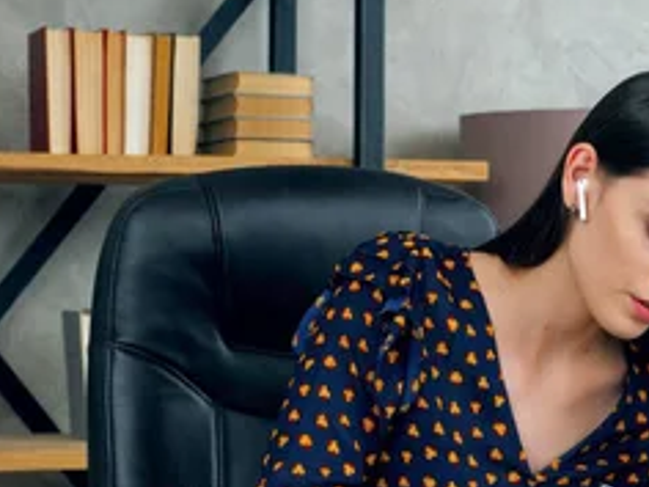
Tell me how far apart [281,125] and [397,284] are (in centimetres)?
120

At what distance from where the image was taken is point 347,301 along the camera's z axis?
1890mm

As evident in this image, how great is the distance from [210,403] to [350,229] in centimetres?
23

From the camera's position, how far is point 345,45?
344cm

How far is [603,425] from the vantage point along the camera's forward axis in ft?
6.39

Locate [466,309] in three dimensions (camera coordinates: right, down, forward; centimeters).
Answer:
(13, 6, 196)

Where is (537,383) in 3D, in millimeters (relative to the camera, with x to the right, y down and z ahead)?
(203, 134, 1963)

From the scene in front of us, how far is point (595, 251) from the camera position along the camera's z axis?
6.17 feet

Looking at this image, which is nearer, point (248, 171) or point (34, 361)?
point (248, 171)

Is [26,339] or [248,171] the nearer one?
[248,171]

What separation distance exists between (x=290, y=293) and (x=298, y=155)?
1.06 m

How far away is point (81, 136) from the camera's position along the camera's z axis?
3.05m

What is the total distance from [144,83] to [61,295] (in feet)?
1.44

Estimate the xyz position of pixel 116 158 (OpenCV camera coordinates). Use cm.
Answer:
(-30, -12, 301)

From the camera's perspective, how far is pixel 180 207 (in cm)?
199

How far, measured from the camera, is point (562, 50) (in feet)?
11.7

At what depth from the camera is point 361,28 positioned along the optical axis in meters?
3.06

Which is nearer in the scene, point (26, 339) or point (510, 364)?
point (510, 364)

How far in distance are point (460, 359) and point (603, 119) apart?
262 millimetres

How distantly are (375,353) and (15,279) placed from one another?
4.88 feet

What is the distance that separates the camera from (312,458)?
70.6 inches
